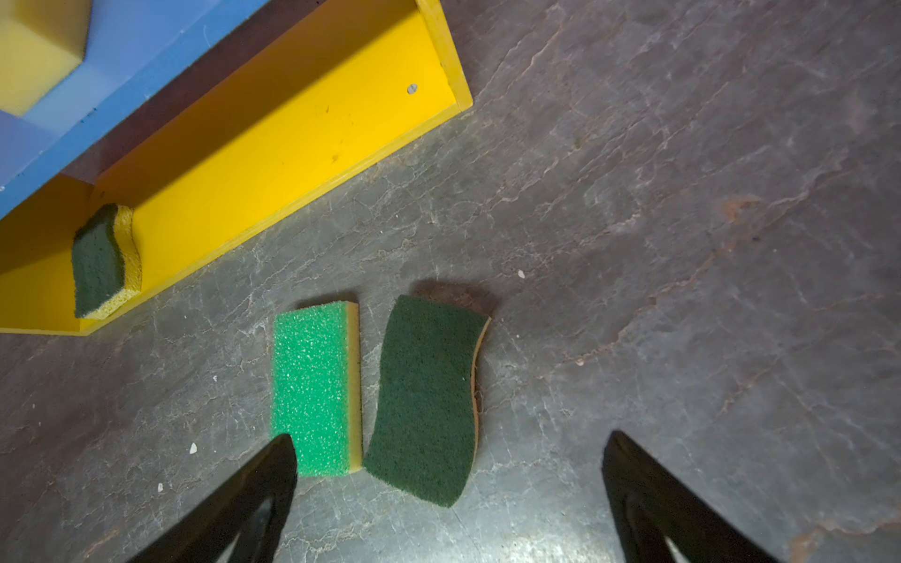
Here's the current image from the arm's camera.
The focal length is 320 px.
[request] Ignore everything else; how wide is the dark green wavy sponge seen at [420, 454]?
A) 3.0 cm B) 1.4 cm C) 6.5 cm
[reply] C
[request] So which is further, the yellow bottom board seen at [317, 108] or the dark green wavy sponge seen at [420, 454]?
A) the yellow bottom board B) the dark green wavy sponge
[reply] A
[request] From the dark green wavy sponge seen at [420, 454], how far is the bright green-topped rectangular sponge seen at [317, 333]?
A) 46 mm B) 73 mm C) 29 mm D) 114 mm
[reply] D
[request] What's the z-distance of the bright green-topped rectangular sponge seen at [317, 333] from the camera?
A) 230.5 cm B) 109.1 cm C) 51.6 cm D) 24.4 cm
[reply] D
